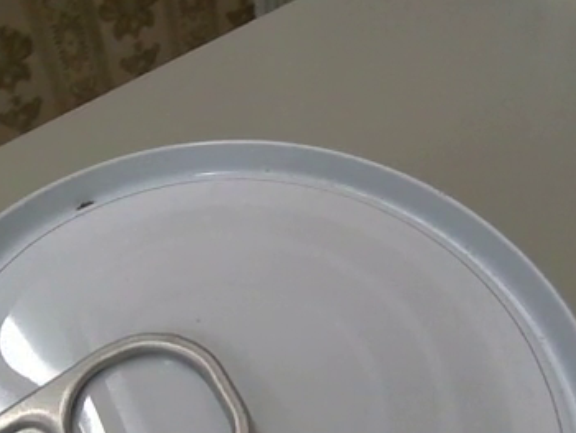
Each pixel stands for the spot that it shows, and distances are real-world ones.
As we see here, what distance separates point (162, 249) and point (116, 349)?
1.6 cm

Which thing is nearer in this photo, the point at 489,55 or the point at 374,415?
the point at 374,415

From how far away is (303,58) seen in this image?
22.0cm

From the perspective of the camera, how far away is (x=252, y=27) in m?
0.235

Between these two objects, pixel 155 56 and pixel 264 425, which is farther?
pixel 155 56

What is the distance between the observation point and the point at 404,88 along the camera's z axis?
0.207m

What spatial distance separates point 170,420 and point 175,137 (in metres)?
0.140

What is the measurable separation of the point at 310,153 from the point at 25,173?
0.125 meters

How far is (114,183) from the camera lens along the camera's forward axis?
8.4 cm

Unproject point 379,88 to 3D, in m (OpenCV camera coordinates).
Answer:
(0.028, -0.039, 0.208)

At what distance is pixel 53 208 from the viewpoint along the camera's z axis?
81 mm

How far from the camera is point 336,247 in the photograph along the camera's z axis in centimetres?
7.7

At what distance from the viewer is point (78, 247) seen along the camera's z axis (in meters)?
0.078

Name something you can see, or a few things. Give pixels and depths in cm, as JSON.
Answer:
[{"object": "lid", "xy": [239, 427], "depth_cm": 6.0}]

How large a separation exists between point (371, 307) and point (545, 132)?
0.139 meters

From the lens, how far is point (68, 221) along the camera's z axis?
3.18 inches

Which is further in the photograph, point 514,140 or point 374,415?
point 514,140

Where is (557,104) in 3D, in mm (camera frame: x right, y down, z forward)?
(79, -32, 200)
